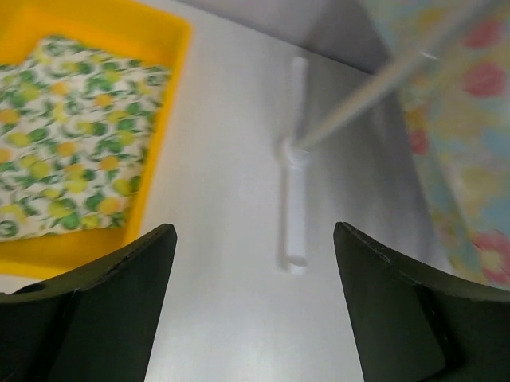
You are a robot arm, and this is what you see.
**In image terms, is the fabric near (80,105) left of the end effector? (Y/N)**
Y

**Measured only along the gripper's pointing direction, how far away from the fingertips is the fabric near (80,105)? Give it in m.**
approximately 0.256 m

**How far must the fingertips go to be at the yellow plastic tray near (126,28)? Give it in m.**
approximately 0.438 m

